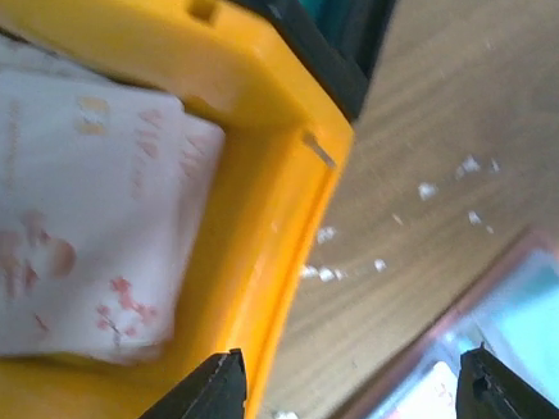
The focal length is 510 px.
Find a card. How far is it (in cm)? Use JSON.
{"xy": [80, 213], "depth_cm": 16.0}
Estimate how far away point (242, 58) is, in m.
0.13
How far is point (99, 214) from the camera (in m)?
0.16
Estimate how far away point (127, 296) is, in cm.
16.7
